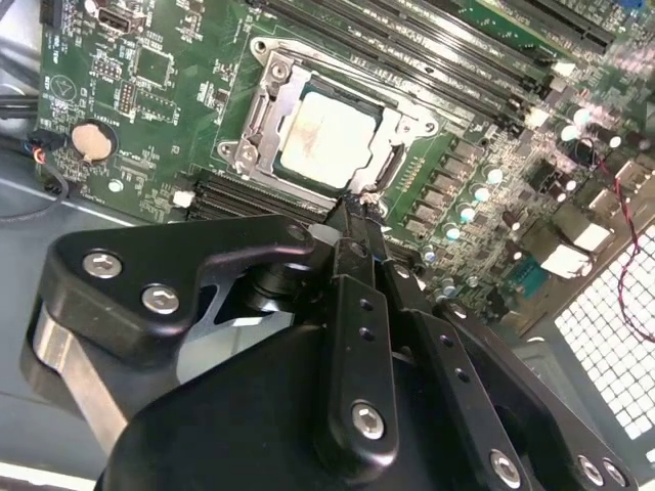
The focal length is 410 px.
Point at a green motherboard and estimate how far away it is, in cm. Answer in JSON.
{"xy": [501, 74], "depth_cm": 19.6}
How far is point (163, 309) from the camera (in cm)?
6.8
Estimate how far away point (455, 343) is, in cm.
9.4
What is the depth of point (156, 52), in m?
0.193
